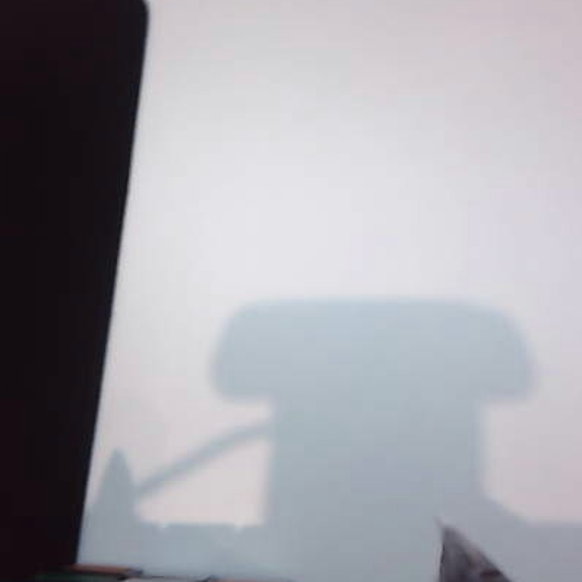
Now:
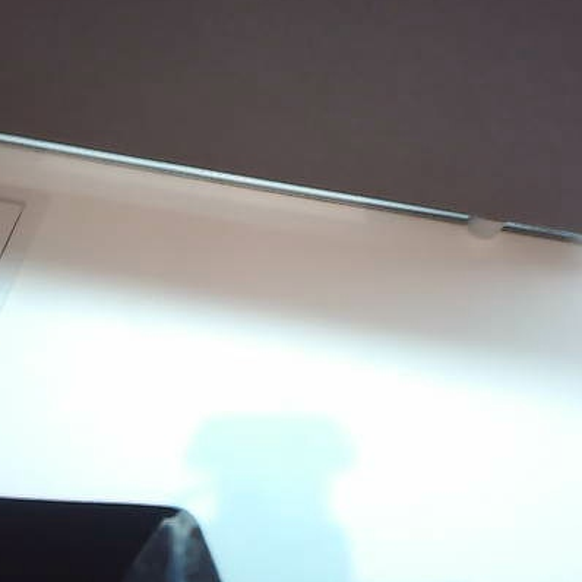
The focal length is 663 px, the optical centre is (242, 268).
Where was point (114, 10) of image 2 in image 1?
out of view
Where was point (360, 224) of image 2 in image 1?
out of view
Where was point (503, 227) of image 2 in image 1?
out of view
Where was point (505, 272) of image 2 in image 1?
out of view
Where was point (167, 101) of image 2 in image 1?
out of view
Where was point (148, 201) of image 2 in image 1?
out of view
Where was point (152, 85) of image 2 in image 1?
out of view
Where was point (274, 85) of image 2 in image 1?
out of view
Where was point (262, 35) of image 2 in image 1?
out of view
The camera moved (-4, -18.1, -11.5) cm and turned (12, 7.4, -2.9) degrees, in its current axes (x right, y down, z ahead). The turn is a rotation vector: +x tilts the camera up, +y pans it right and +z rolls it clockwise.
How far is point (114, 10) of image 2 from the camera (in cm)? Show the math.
In image 1: out of view, so can't triangulate
Estimated depth: about 36.0 cm
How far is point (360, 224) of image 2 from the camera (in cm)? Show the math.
In image 1: out of view, so can't triangulate
Estimated depth: about 46.7 cm
